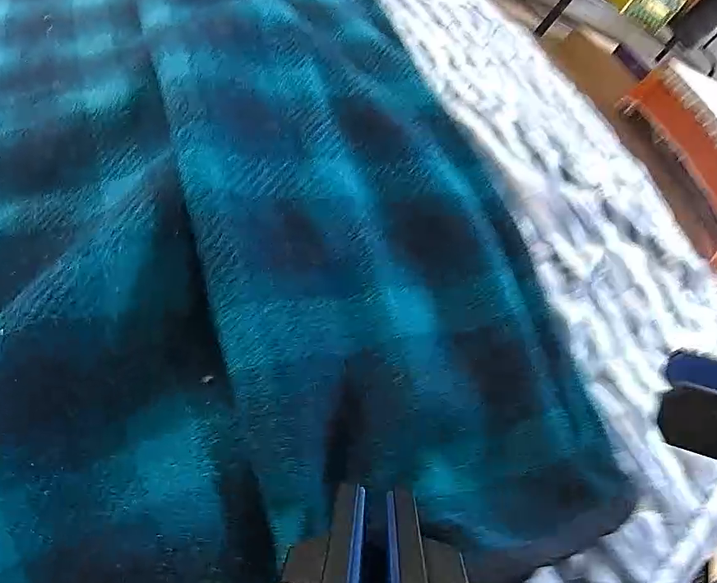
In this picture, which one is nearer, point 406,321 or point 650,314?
point 406,321

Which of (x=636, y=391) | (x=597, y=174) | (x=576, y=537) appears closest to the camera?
(x=576, y=537)

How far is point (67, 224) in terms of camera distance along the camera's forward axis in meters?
0.140

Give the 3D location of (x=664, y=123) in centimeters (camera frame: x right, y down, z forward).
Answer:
(98.7, -59.5, 138.2)

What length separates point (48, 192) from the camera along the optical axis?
0.145 m

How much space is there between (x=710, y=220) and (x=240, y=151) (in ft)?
5.304

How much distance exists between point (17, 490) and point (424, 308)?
0.141 metres

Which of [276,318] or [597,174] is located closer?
[276,318]

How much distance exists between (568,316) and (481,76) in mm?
203

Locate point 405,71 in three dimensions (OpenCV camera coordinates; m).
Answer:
(0.025, -0.121, 0.258)

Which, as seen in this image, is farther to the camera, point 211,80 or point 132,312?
point 211,80

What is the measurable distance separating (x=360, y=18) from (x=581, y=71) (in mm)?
1673

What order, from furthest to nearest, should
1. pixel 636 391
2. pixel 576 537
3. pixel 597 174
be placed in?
pixel 597 174
pixel 636 391
pixel 576 537

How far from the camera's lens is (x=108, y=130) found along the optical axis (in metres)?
0.168

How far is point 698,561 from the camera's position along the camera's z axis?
0.177m

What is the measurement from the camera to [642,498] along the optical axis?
0.182 meters

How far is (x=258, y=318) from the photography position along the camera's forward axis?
0.470 feet

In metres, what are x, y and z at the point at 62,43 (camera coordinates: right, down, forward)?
(-0.142, -0.127, 0.193)

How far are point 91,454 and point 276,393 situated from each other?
5.4cm

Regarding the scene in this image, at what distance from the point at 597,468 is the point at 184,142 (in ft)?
0.647

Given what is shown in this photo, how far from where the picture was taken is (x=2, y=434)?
0.331 ft

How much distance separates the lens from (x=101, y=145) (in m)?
0.163

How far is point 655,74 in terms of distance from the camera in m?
1.372
